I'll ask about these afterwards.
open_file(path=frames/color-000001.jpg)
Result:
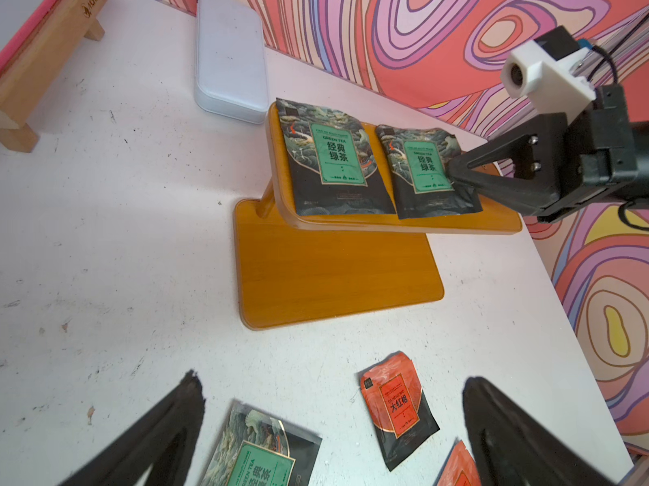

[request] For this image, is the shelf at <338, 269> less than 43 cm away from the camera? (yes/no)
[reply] yes
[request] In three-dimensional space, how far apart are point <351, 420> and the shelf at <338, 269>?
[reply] Approximately 14.8 cm.
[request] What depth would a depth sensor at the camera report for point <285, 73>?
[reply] Around 44.3 cm.
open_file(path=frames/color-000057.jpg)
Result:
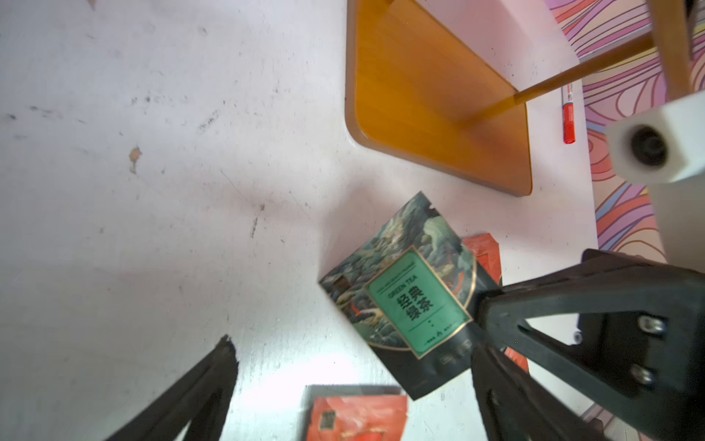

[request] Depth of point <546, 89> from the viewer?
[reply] Maybe 29.7 cm.
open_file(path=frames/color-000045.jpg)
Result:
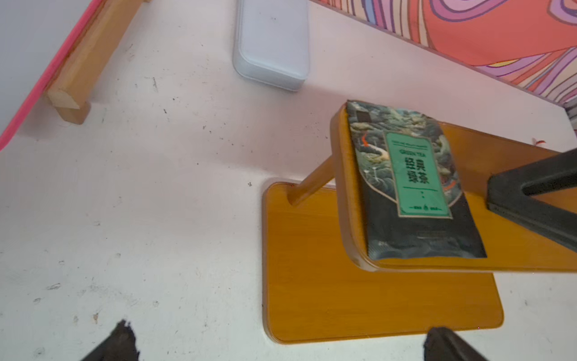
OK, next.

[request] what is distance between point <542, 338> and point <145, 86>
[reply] Straight line: 53.6 cm.
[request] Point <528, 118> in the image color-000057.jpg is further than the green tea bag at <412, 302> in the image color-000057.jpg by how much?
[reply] by 23.1 cm
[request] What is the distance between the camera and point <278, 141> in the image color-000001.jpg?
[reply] 18.5 cm or so.
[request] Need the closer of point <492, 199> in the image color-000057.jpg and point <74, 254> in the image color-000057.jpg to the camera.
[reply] Point <74, 254> in the image color-000057.jpg is nearer.
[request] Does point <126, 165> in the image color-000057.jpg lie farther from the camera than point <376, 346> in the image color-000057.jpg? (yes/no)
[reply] no
